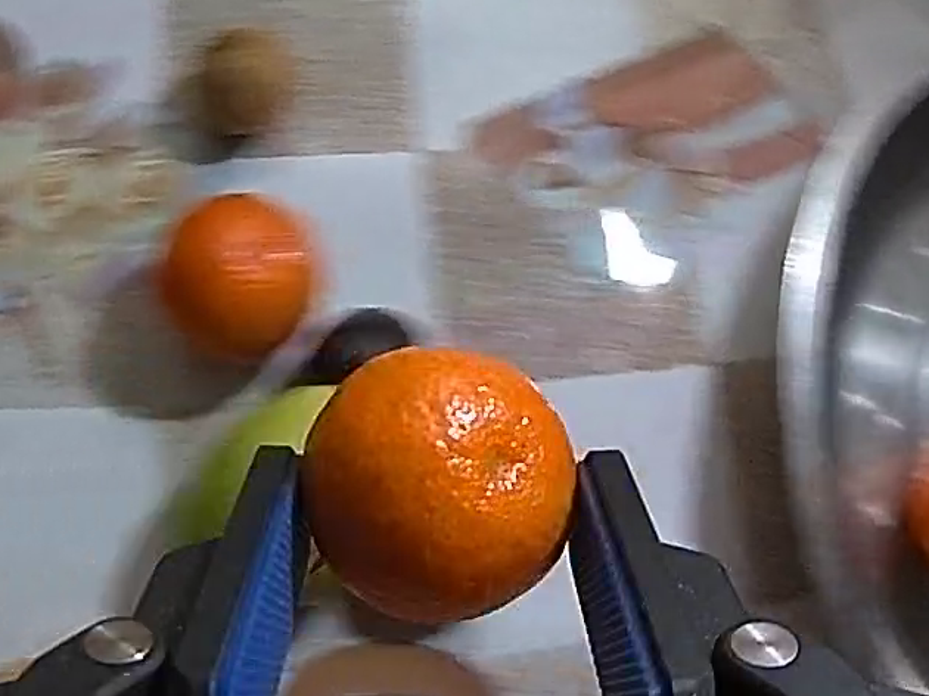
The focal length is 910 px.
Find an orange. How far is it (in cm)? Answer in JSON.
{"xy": [440, 482], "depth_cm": 10.4}
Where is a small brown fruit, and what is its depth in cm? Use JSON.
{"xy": [241, 81], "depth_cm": 20.9}
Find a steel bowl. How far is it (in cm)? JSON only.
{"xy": [857, 258], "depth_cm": 22.0}
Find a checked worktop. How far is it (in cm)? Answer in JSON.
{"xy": [2, 494], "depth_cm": 18.4}
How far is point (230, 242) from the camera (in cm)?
18.3
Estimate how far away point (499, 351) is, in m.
0.21
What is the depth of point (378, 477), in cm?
10.5
